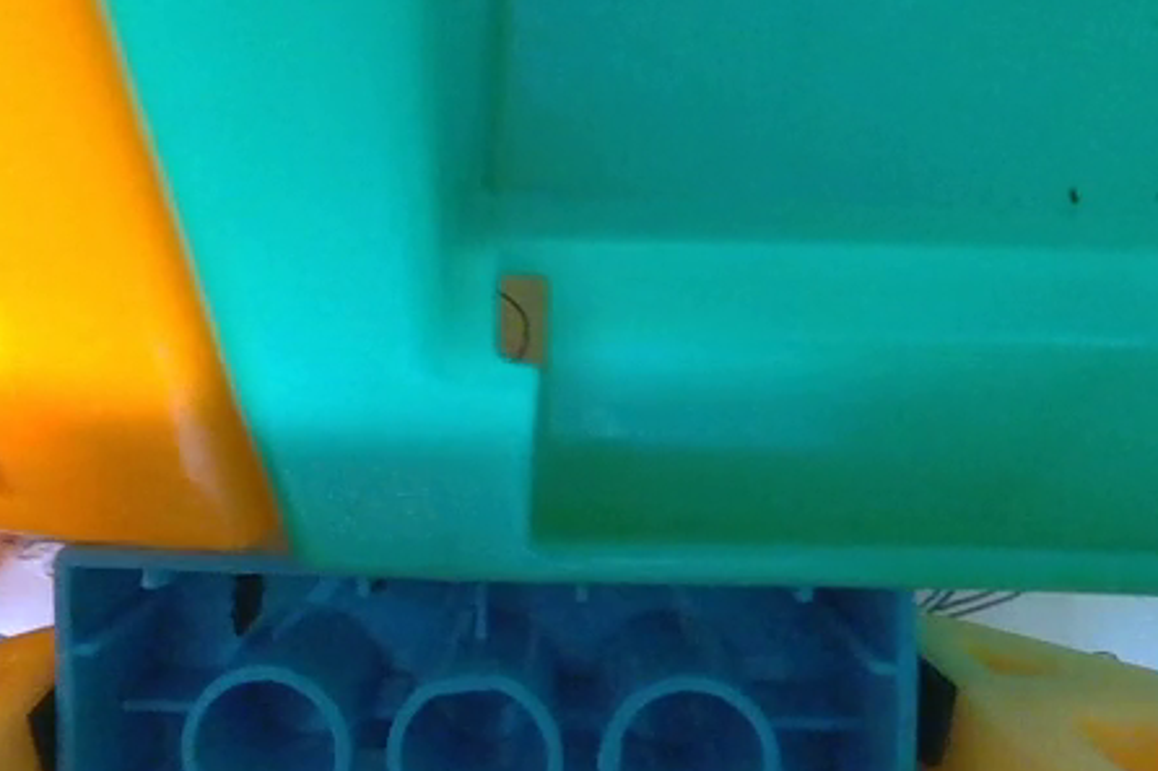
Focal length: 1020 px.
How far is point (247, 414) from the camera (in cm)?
5.3
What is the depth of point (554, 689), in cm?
8.0
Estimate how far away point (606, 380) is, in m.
0.052
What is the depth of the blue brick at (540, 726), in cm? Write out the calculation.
Real span ≈ 6.2 cm
Edges: (58, 726), (917, 726)
Apparent span = 917 - 58 = 859 px
Depth = focal length · real span / apparent span = 1020 · 6.2 / 859 = 7.4 cm
